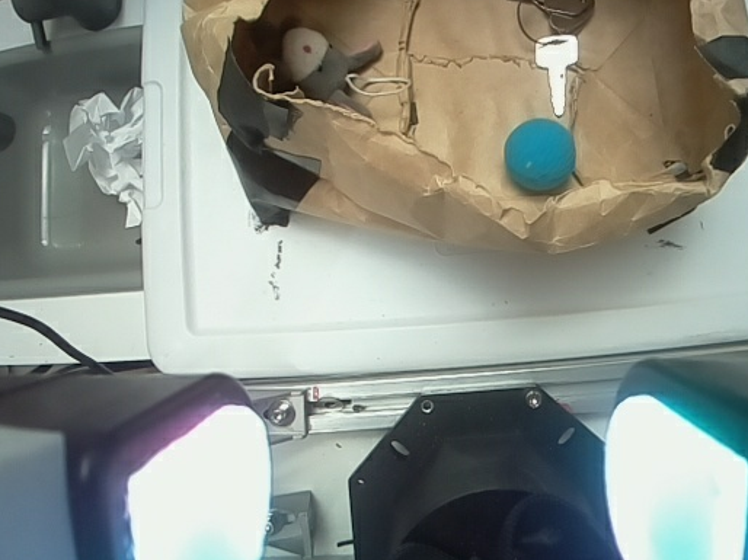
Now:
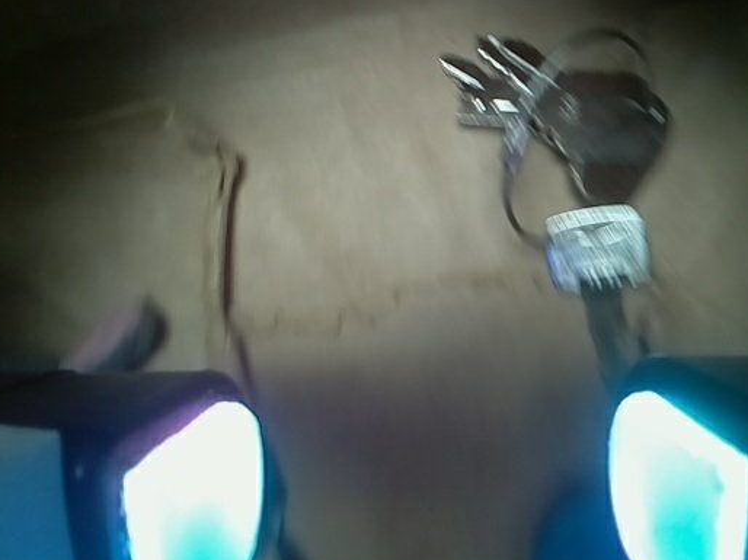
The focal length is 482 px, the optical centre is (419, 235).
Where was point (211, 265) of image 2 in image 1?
[401, 35]
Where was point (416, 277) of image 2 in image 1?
[480, 52]
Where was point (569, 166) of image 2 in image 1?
[549, 17]
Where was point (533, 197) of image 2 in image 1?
[534, 28]
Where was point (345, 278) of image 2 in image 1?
[452, 48]
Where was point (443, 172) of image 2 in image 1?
[497, 14]
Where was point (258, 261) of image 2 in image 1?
[419, 37]
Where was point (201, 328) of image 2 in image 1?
[394, 57]
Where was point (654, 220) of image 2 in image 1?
[584, 44]
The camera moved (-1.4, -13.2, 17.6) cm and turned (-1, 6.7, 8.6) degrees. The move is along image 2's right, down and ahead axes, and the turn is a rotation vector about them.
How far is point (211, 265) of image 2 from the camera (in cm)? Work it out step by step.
Match in image 1: (401, 35)
Lens distortion: small
With the camera's turn undone = (401, 35) rotated by (1, -6.7, -8.6) degrees = (313, 31)
Parallax in y = 31 - 265 = -234 px
Pixels from centre = 31 - 235 = -204 px
Depth = (focal length · move down - pixels from centre · move ahead) / parallax = (482 · (-13.2) - (-204) · 17.6) / (-234) = (-6362.4 - (-3590.4)) / (-234) = -2772 / (-234) = 11.8 cm
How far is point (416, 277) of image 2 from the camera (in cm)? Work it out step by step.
Match in image 1: (480, 52)
Lens distortion: small
With the camera's turn undone = (480, 52) rotated by (1, -6.7, -8.6) degrees = (395, 40)
Parallax in y = 40 - 277 = -237 px
Pixels from centre = 40 - 235 = -195 px
Depth = (focal length · move down - pixels from centre · move ahead) / parallax = (482 · (-13.2) - (-195) · 17.6) / (-237) = (-6362.4 - (-3432)) / (-237) = -2930.4 / (-237) = 12.4 cm
